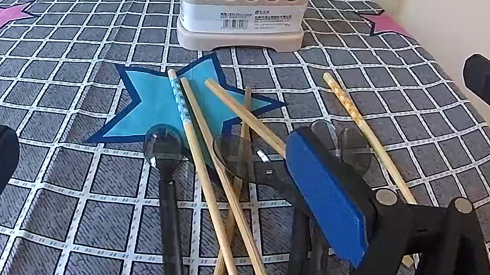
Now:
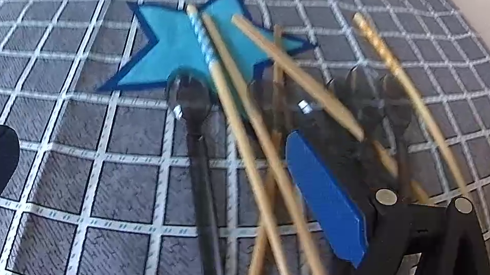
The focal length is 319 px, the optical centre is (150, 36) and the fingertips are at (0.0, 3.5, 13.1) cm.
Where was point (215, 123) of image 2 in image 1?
[185, 171]
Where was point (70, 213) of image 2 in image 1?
[57, 240]
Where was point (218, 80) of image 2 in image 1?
[190, 135]
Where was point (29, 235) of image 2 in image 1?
[20, 256]
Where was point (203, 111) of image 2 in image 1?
[175, 161]
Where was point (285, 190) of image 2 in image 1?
[242, 228]
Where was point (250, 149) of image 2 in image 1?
[214, 193]
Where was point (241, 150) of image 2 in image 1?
[206, 194]
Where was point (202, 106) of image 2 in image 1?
[174, 157]
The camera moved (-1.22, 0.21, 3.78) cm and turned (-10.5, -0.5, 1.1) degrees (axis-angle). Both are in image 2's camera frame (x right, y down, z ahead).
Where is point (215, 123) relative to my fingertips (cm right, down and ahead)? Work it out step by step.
Match in image 1: (185, 171)
Lens distortion: small
With the camera's turn undone = (185, 171) rotated by (10.5, 0.5, -1.1) degrees = (188, 106)
Parallax in x = 188 - 215 = -27 px
Pixels from centre = 188 - 150 = 38 px
Depth = (focal length * move right - pixels from centre * move ahead) / parallax = (319 * (-1.22) - 38 * 3.78) / (-27) = (-389.18 - 143.64) / (-27) = -532.82 / (-27) = 19.7 cm
Right of the camera: about 4.2 cm
Down from the camera: about 5.6 cm
From the fingertips = (right, down, depth) - fingertips = (4.2, 5.6, 19.7) - (0.0, 3.5, 13.1) = (4.2, 2.1, 6.6) cm
Would the fingertips close on that exact spot? no
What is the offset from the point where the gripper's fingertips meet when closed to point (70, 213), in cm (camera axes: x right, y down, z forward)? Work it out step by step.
Match in image 1: (57, 240)
Lens distortion: too large to triangulate
Depth by eye: about 15.2 cm
Right of the camera: about -4.4 cm
Down from the camera: about 9.7 cm
From the fingertips = (right, down, depth) - fingertips = (-4.4, 9.7, 15.2) - (0.0, 3.5, 13.1) = (-4.4, 6.2, 2.1) cm
Would the fingertips close on that exact spot? no
